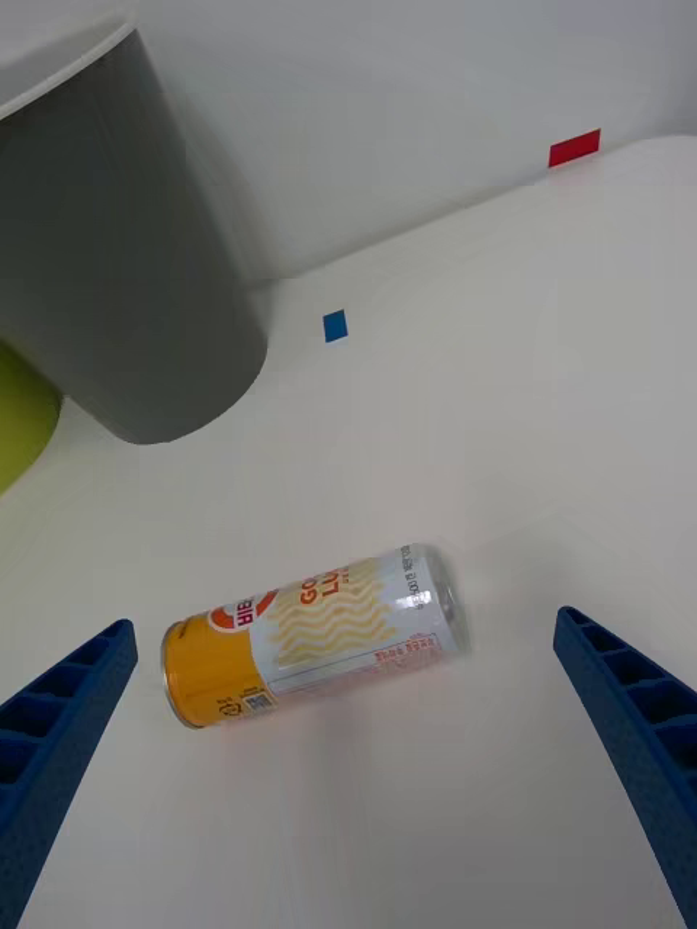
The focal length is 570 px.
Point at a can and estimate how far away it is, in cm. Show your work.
Position in the image: (317, 632)
Opposite edges: (292, 584), (328, 693)
Apparent size = sqrt((328 - 292)^2 + (693 - 584)^2) = 115 px
Physical size: about 5.1 cm
Depth = focal length * physical size / apparent size = 570 * 5.1 / 115 = 25.3 cm
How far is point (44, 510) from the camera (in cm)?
44.4
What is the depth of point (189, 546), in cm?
36.9
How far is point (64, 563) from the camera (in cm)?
39.7
